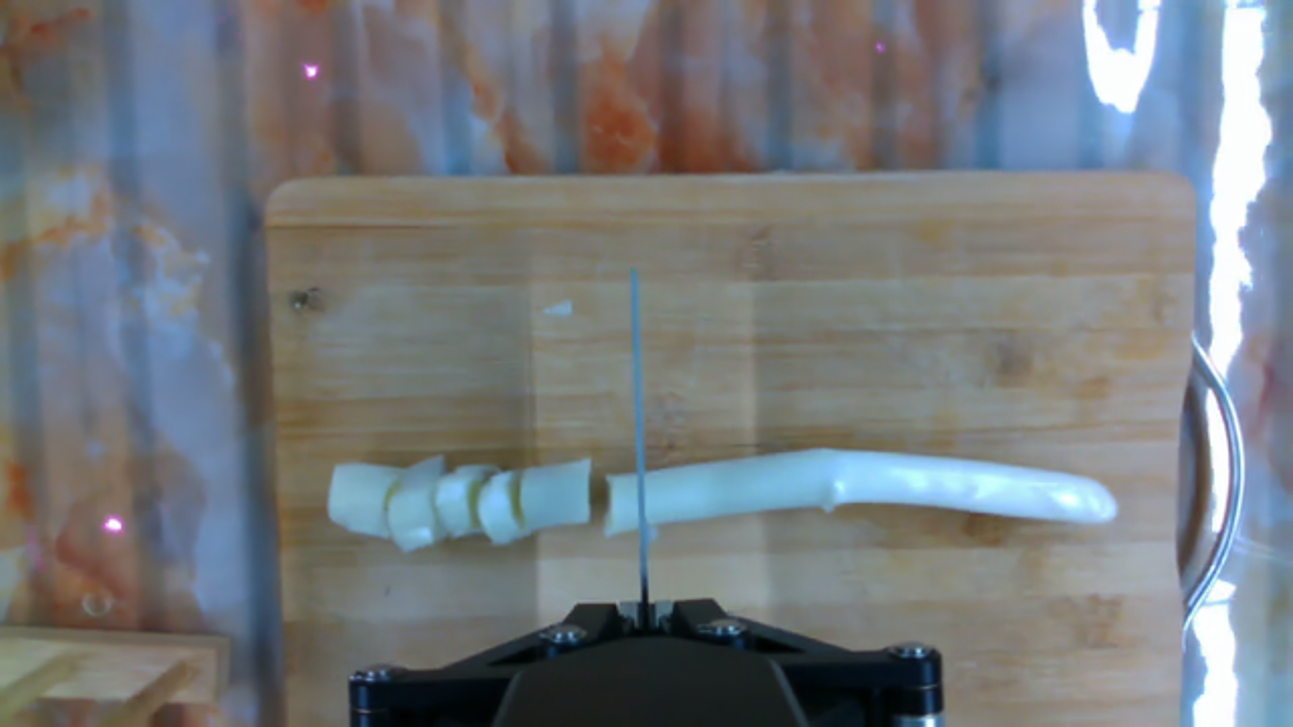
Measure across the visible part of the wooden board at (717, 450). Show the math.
Real size: about 33.2 cm
Endpoints: (277, 450), (1176, 450)
Size in the image = 1176 - 277 = 899 px
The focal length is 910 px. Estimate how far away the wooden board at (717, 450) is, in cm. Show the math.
Depth = focal length * real size / size in the image = 910 * 33.2 / 899 = 33.6 cm
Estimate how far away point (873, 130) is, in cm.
34.8
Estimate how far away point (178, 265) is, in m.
0.337
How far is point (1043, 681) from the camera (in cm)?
34.9
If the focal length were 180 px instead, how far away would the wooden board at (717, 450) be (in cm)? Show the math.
Depth = focal length * real size / size in the image = 180 * 33.2 / 899 = 6.6 cm
